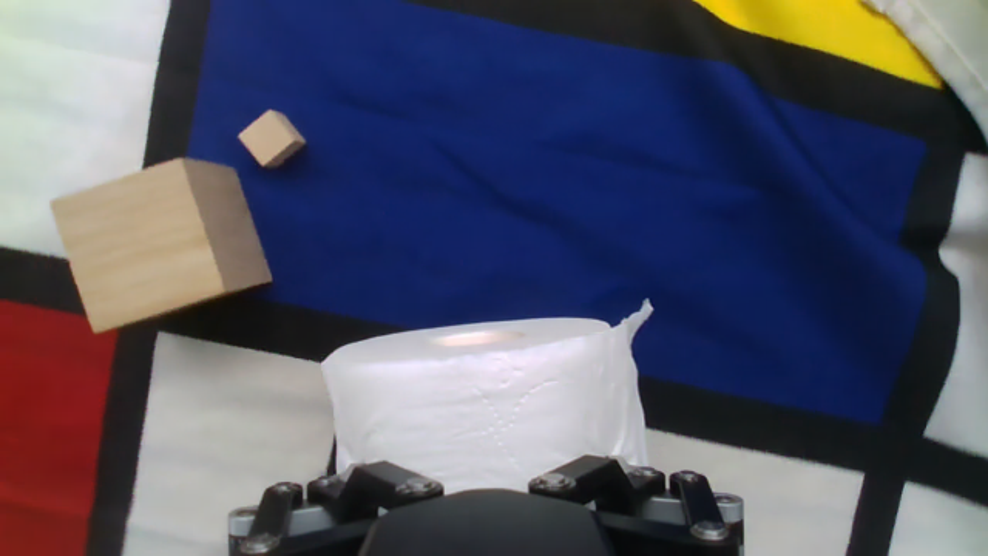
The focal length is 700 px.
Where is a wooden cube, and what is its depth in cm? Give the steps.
Pixel: (156, 229)
Edges: (139, 174), (182, 306)
Size in the image = sqrt((182 - 139)^2 + (306 - 174)^2) = 139 px
Physical size: about 5.8 cm
Depth = focal length * physical size / size in the image = 700 * 5.8 / 139 = 29.2 cm
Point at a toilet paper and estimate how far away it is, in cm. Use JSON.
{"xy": [474, 402], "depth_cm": 21.2}
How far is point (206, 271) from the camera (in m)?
0.295
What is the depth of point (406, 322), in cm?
35.2
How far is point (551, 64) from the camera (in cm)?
34.3
